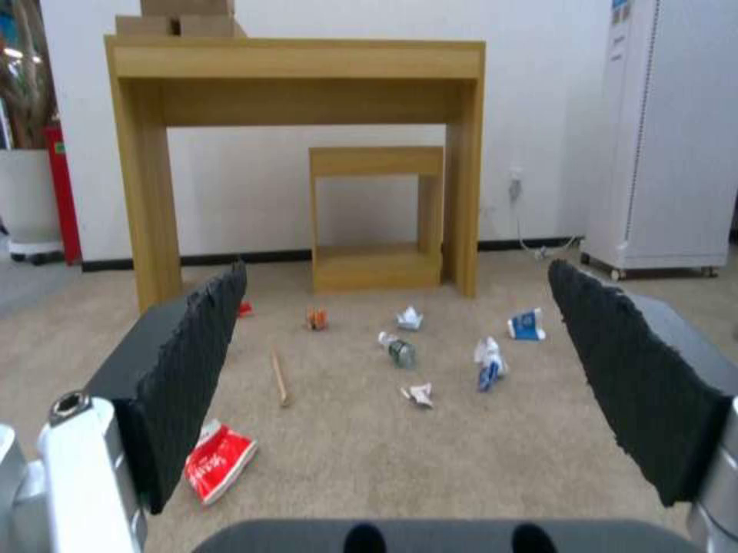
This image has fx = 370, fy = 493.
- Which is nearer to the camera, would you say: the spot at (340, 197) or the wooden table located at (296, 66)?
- I'd say the wooden table located at (296, 66).
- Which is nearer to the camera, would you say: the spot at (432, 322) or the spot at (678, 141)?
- I'd say the spot at (432, 322).
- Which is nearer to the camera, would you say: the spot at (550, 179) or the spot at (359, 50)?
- I'd say the spot at (359, 50).
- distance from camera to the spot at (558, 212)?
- Roughly 2.25 metres.
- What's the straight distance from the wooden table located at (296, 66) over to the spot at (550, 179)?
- 1.60 metres
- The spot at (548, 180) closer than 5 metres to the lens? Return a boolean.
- True
